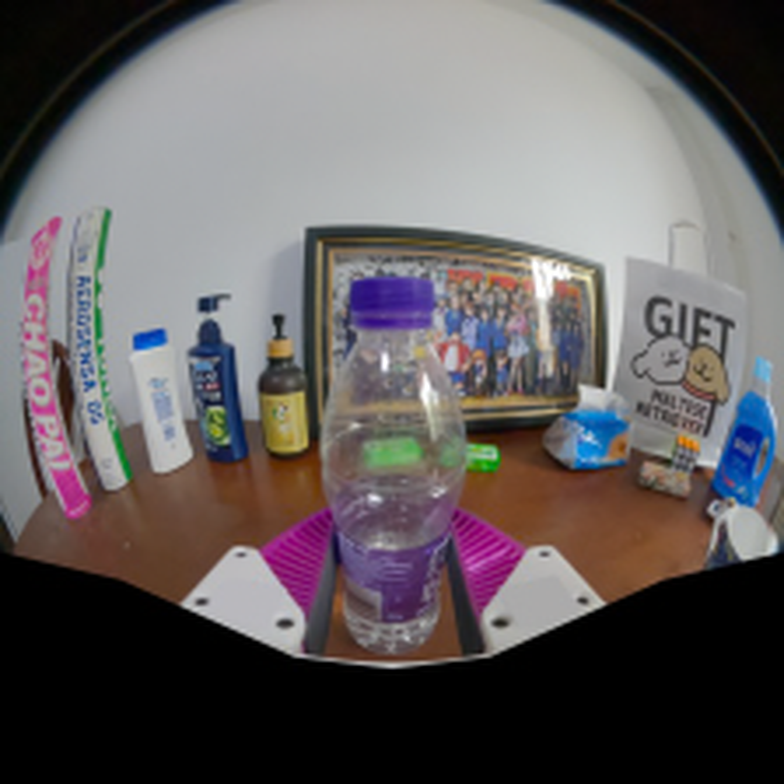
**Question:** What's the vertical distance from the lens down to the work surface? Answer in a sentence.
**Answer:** The camera is 9 inches above the work surface.

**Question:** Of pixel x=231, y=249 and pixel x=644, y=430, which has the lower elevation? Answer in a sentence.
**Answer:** The one that's lower is pixel x=644, y=430.

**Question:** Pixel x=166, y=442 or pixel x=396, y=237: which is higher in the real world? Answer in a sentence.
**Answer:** Of pixel x=166, y=442 and pixel x=396, y=237, pixel x=396, y=237 is higher.

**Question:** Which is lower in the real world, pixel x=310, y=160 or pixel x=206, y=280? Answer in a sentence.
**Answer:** Of pixel x=310, y=160 and pixel x=206, y=280, pixel x=206, y=280 is lower.

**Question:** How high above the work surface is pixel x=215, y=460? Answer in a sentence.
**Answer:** Relative to the work surface, the height of pixel x=215, y=460 is 0 inches.

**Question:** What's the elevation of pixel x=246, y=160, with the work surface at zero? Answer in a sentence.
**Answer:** Pixel x=246, y=160 is 21 inches above the work surface.

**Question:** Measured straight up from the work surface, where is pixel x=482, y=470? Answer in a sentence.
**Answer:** Pixel x=482, y=470 is 0 inches above the work surface.

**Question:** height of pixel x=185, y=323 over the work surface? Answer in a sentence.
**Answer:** Relative to the work surface, the height of pixel x=185, y=323 is 8 inches.

